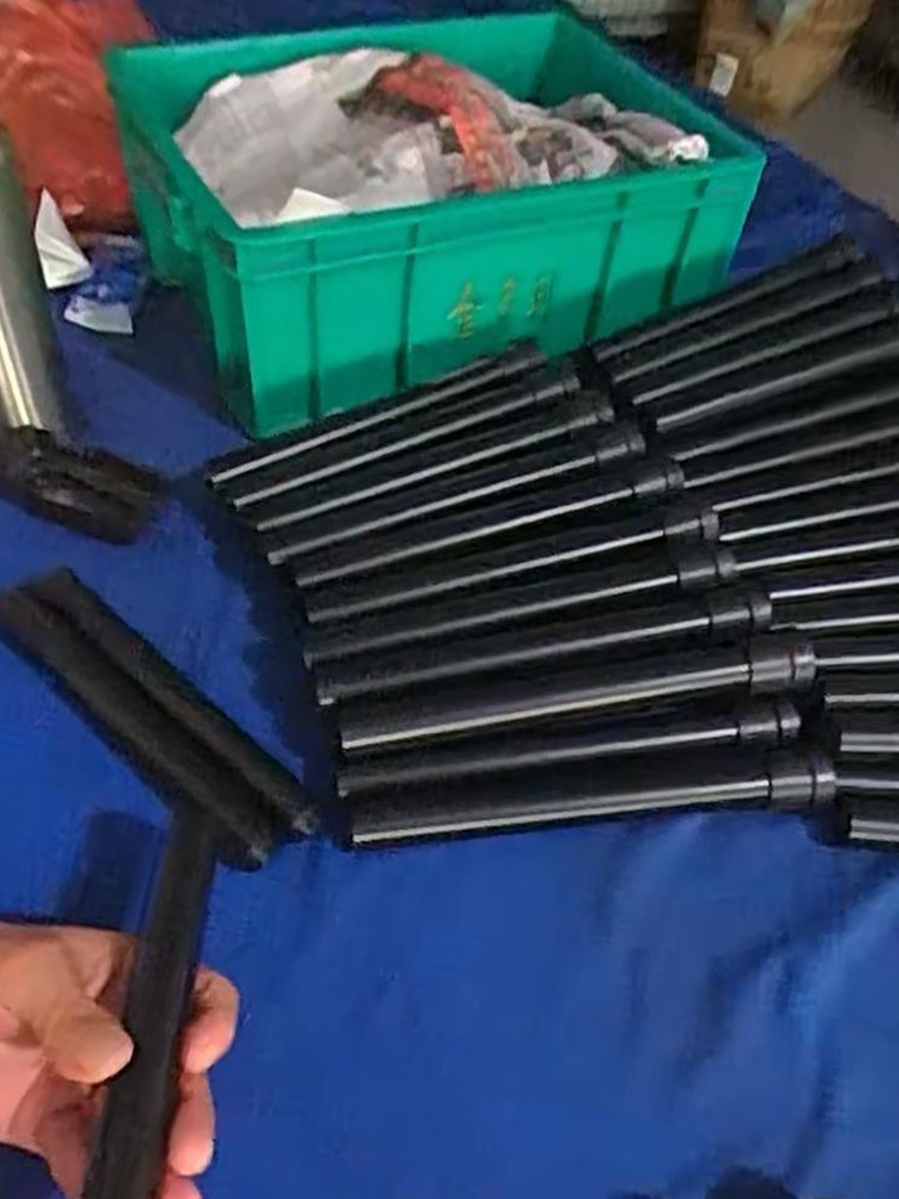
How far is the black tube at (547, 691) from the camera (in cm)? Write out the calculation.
Endpoints: (337, 727), (816, 658)
Physical size ~ 25.0 cm
Size in the image = sqrt((816 - 337)**2 + (727 - 658)**2) = 484 px
Focal length ~ 930 px
Depth = focal length * physical size / size in the image = 930 * 25.0 / 484 = 48.0 cm
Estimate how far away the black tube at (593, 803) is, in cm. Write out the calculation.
Endpoints: (348, 818), (838, 775)
Physical size ~ 24.7 cm
Size in the image = sqrt((838 - 348)**2 + (818 - 775)**2) = 492 px
Depth = focal length * physical size / size in the image = 930 * 24.7 / 492 = 46.7 cm
